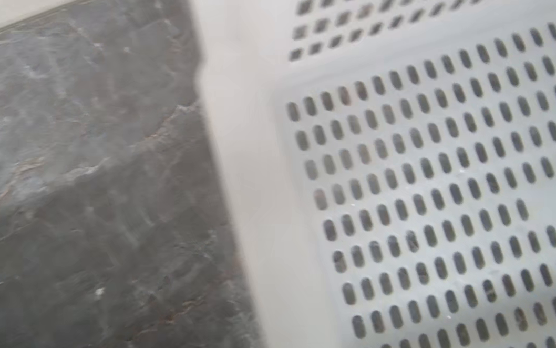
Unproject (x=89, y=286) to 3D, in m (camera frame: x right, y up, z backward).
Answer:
(-0.104, -0.058, -0.173)

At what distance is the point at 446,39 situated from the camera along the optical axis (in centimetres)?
22.4

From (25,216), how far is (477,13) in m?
0.265

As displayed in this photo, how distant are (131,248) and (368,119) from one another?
0.146m

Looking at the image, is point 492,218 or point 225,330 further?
point 492,218

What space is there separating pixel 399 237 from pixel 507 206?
0.058 m

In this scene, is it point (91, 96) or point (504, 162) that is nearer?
point (91, 96)

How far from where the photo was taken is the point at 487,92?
223mm

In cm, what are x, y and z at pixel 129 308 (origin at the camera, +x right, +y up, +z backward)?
(-8.1, -6.9, -17.5)

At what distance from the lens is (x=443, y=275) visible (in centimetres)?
20.7

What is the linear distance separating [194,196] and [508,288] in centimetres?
16.8

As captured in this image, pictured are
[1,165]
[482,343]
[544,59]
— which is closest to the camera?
[1,165]

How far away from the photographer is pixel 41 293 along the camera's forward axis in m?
0.167

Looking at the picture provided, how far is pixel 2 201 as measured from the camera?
0.170 m

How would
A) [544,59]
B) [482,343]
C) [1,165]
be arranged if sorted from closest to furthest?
[1,165]
[482,343]
[544,59]

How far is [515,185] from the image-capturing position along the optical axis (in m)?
0.220

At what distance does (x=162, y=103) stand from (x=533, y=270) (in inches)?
8.30

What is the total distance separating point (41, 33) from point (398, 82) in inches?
8.13

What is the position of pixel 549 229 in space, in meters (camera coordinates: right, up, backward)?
(0.134, -0.028, -0.220)

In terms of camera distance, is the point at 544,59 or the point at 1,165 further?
the point at 544,59

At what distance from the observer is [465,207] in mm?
213

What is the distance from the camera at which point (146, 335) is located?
175 mm

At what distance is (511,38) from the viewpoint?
231 millimetres
